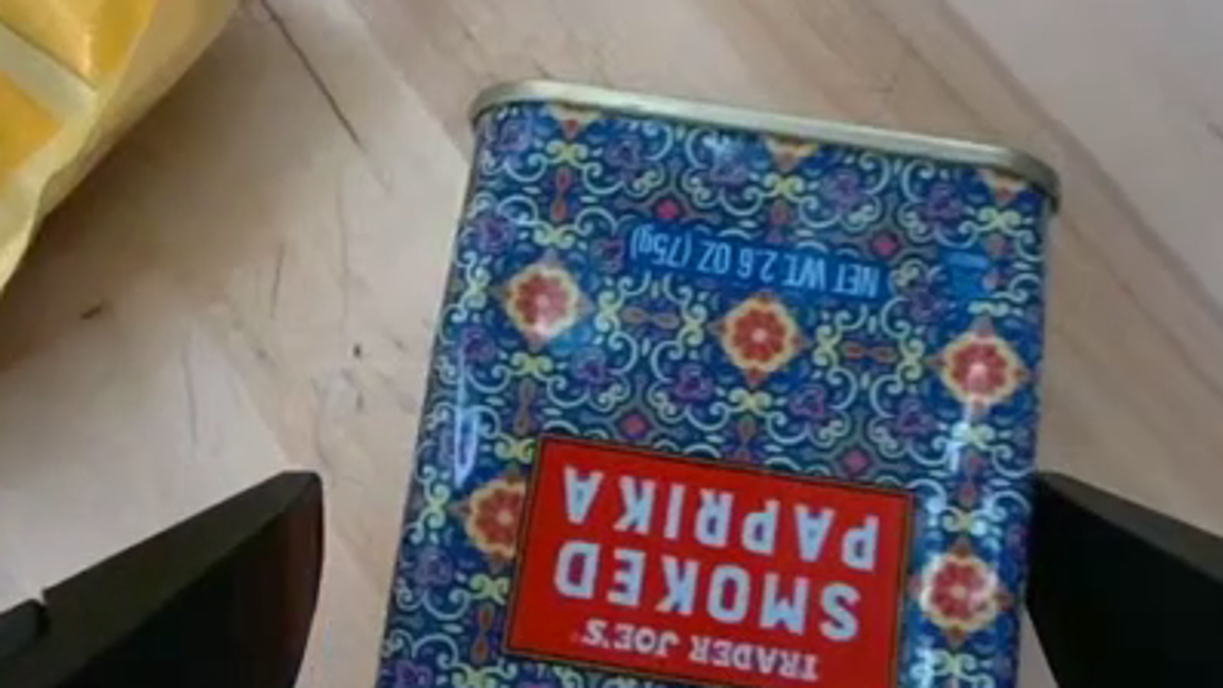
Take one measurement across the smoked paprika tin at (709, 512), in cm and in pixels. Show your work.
Physical size ≈ 5.9 cm
Opposite edges: (413, 471), (1025, 556)
Apparent size = √((1025 - 413)² + (556 - 471)²) = 618 px
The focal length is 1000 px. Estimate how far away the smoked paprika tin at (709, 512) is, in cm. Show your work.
Depth = focal length · physical size / apparent size = 1000 · 5.9 / 618 = 9.5 cm
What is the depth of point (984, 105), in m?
0.15
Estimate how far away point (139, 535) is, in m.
0.14
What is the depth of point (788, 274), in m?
0.10
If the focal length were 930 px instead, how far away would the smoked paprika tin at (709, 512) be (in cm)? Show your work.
Depth = focal length · physical size / apparent size = 930 · 5.9 / 618 = 8.9 cm
